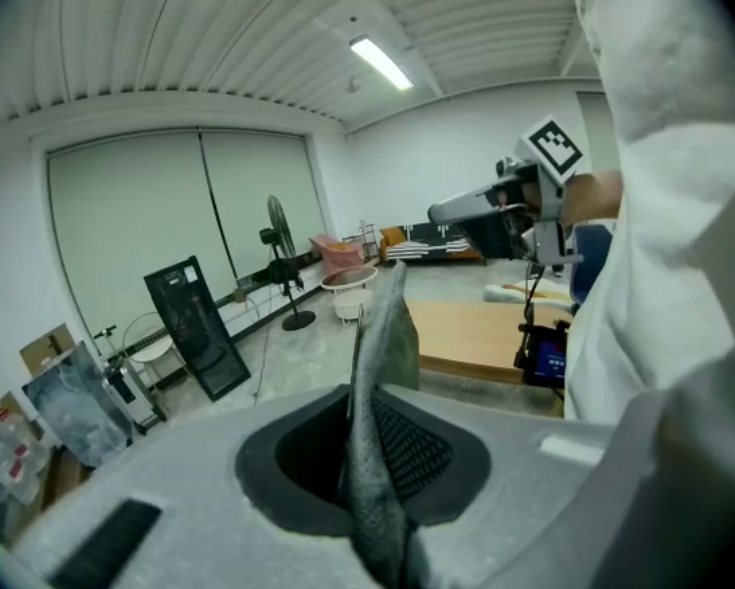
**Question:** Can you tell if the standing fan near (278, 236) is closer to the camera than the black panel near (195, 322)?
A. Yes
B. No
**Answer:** B

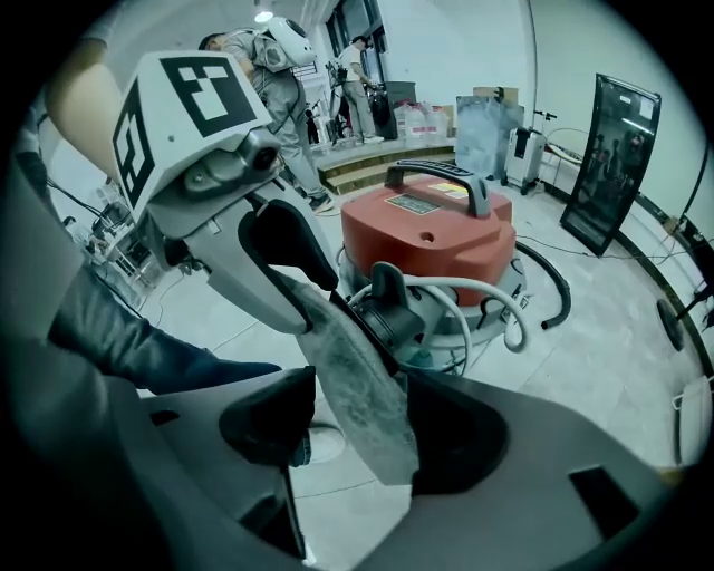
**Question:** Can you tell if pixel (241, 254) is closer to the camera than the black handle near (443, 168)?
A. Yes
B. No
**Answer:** A

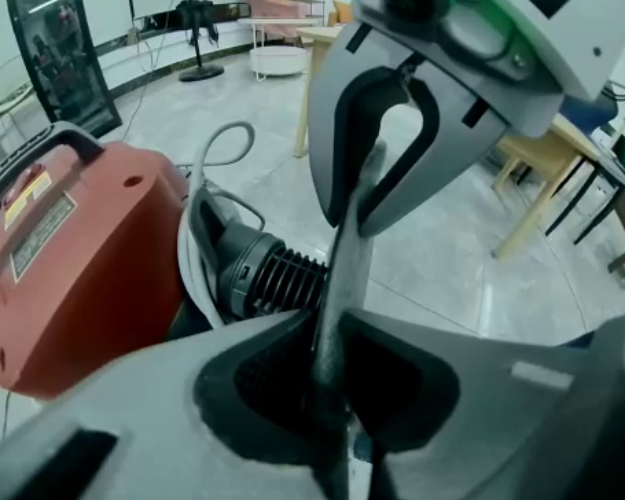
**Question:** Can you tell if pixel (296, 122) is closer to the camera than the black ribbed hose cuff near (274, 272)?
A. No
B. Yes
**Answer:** A

